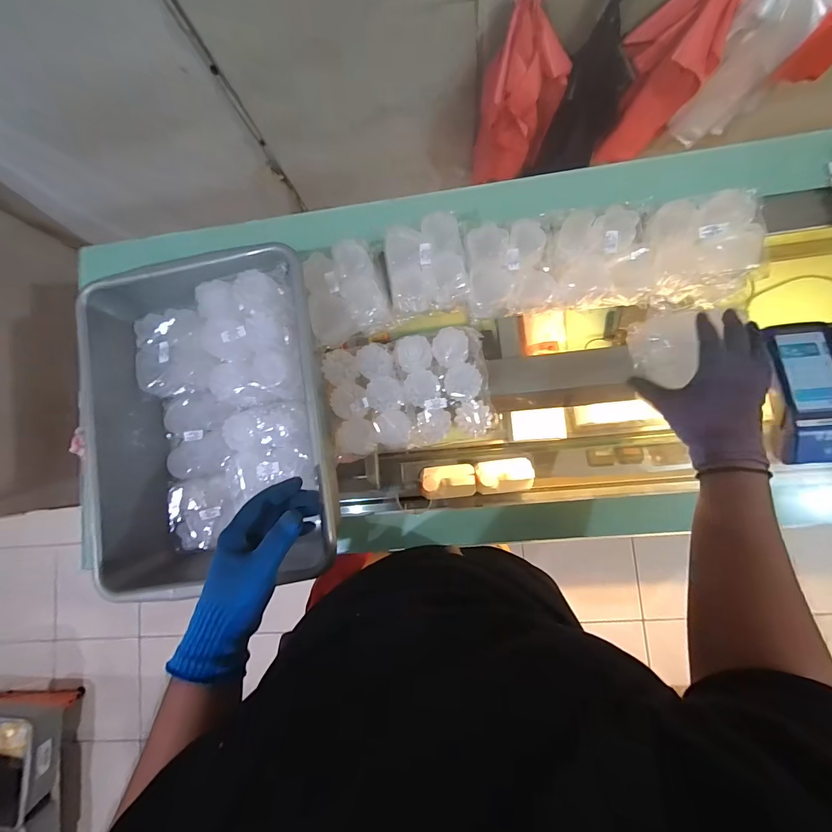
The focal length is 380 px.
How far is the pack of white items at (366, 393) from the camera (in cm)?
60.5
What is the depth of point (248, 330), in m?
0.519
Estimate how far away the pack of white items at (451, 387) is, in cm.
60.0
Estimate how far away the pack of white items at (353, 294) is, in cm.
59.9
